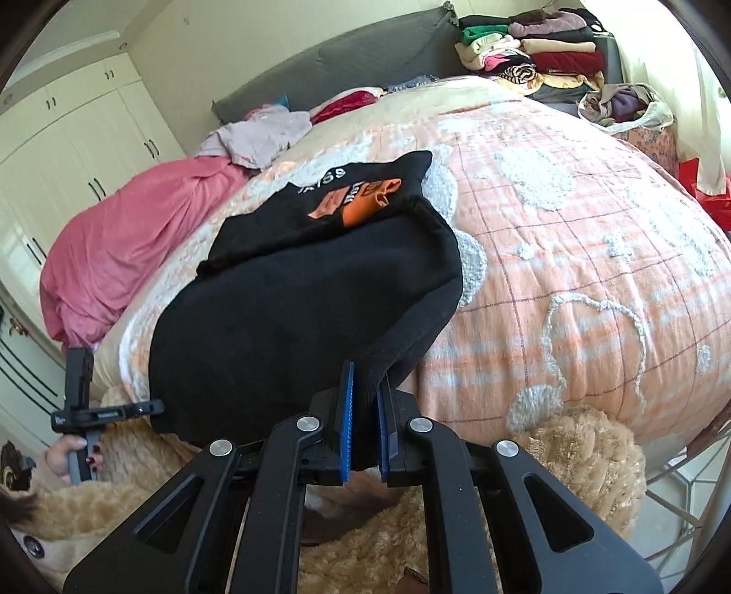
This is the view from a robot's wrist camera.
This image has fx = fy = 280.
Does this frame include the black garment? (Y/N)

Y

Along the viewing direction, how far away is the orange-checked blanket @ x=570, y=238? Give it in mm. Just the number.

186

